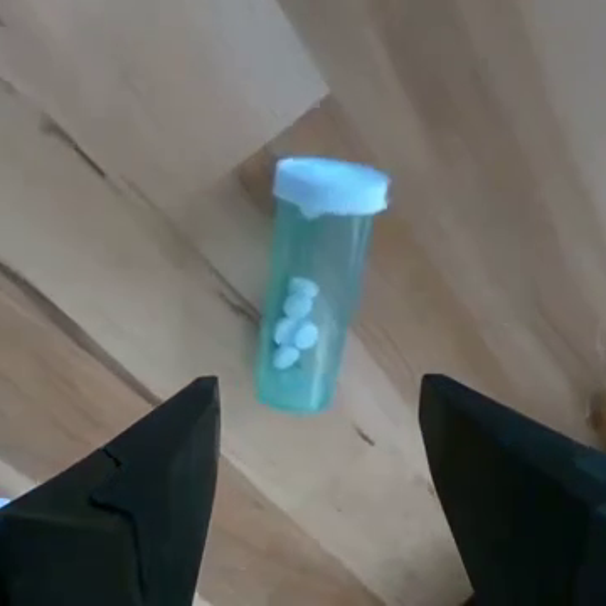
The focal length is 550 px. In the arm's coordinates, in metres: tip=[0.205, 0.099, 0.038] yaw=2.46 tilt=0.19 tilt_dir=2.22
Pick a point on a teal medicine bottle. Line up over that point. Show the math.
Teal medicine bottle: pixel (313, 295)
Going straight down, the gripper lands at: (285, 309)
Gap right in the picture ≈ 0.007 m
Gap up in the picture ≈ 0.003 m
Picture right, in the arm's axes = (cos(yaw), sin(yaw)) = (cos(2.46), sin(2.46)) = (-0.777, 0.630)
Picture up, in the arm's axes = (-sin(yaw), cos(yaw)) = (-0.630, -0.777)
Move = gap right · picture right + gap up · picture up = 0.007 · (-0.777, 0.630) + 0.003 · (-0.630, -0.777) = (-0.007, 0.002) m
Goal = tip + move = (0.205, 0.099) + (-0.007, 0.002) = (0.198, 0.101) m
Distance to move = √((-0.007)² + 0.002²) = 0.007 m
Already lined up (within 0.02 m)? 0.007 < 0.02, so yes
